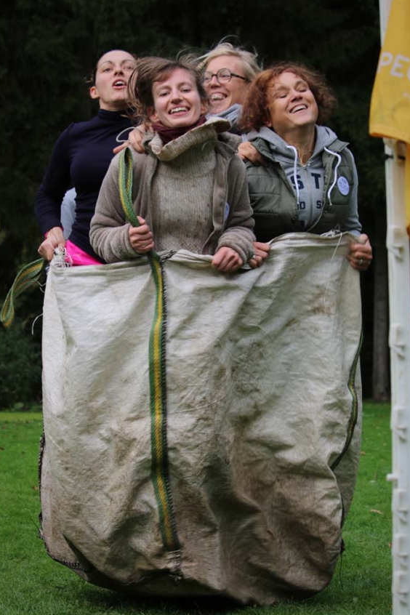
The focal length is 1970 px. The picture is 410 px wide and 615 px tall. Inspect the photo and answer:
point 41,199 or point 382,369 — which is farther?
point 382,369

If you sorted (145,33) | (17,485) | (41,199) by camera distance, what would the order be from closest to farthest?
1. (41,199)
2. (17,485)
3. (145,33)

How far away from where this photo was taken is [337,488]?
8399mm

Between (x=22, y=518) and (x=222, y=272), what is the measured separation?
5.21 m

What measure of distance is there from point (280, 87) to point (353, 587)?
2454 millimetres

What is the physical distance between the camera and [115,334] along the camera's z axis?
25.8 feet

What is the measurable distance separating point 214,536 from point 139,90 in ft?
6.52

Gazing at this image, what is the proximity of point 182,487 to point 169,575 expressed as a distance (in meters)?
0.42

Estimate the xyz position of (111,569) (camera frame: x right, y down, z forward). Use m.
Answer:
(-0.38, 1.07, 8.04)

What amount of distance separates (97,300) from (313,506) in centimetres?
127

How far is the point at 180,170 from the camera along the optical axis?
27.3 feet

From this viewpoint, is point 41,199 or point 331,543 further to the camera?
point 41,199

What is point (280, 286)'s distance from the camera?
8305 millimetres

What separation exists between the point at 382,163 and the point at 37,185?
6391 mm

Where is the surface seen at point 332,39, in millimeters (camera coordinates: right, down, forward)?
(2402, -5043, 37024)

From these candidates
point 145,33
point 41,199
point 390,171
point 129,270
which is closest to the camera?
point 390,171

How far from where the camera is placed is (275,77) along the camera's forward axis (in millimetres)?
8889

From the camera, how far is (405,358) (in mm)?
5926

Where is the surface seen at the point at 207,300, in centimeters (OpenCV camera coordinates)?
(1, -3, 792)

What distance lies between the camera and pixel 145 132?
336 inches

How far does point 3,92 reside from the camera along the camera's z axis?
36201 mm

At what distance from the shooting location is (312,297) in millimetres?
8472

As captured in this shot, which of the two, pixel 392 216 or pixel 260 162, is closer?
pixel 392 216
